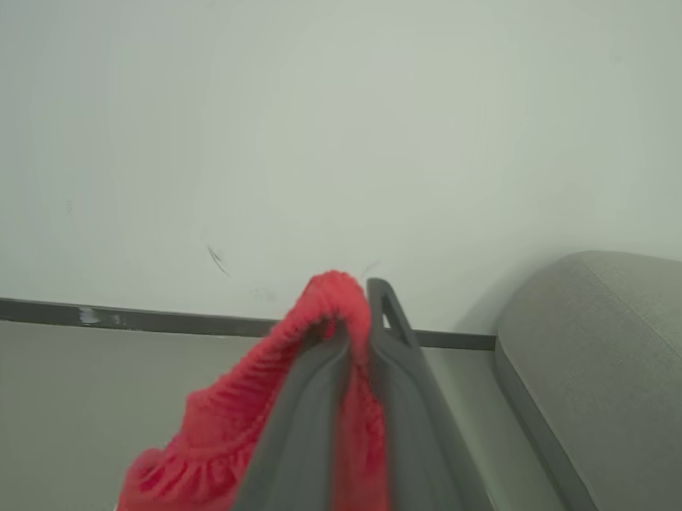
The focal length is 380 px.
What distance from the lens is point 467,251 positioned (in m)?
0.672

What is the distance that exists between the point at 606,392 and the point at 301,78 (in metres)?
0.578

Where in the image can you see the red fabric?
[233,426]

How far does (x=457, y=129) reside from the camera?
1.714 feet

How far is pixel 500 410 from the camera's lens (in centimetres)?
72.3

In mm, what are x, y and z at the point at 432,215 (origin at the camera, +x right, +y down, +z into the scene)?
(148, -65, 612)

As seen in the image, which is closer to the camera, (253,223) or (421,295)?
(253,223)

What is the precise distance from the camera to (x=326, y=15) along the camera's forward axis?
420mm

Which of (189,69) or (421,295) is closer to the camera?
(189,69)

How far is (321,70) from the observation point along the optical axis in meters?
0.458

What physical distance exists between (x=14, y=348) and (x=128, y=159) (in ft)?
1.144

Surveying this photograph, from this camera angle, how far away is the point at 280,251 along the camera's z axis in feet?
2.048

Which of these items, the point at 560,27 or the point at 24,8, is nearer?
the point at 24,8

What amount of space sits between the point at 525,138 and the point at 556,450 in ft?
1.588

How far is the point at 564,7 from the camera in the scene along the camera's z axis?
17.02 inches

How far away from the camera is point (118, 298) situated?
0.644 m

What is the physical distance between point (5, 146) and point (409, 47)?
1.690 ft

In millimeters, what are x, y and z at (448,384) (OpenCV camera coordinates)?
(208, 250, 739)
